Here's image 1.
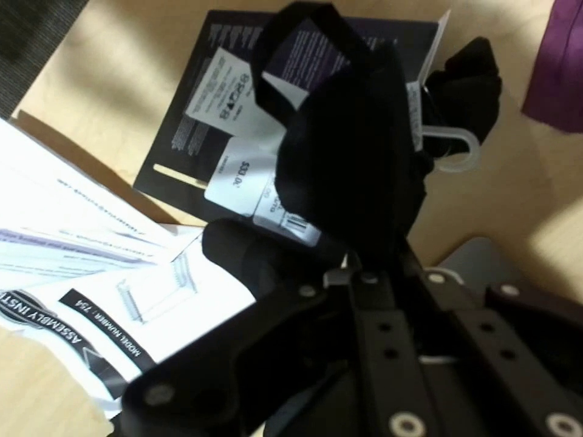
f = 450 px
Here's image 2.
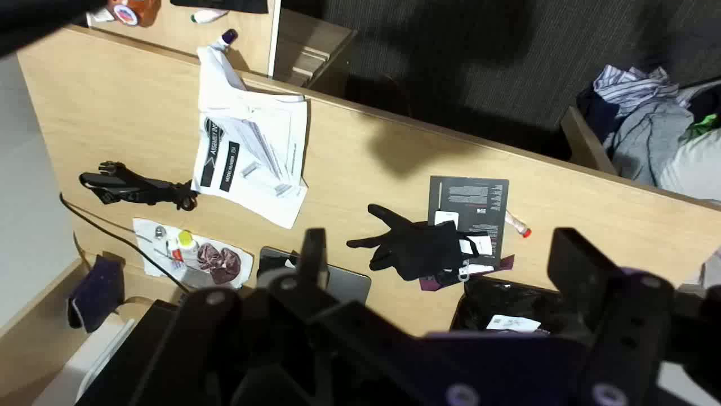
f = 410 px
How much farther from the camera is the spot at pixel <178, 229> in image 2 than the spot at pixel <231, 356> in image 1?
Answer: 31.3 inches
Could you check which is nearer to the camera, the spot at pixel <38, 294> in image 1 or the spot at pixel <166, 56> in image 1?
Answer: The spot at pixel <166, 56> in image 1
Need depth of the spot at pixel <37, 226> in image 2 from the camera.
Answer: ~40.1 inches
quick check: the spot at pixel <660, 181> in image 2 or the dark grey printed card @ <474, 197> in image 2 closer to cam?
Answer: The dark grey printed card @ <474, 197> in image 2
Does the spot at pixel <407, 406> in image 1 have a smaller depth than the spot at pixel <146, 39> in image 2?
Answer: Yes
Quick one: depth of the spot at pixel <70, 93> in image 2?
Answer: ~29.1 inches
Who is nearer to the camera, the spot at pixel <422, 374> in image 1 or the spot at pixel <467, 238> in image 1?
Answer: The spot at pixel <422, 374> in image 1
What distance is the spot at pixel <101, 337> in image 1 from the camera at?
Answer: ~17.3 inches
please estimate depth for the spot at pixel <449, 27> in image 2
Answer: ~49.2 inches
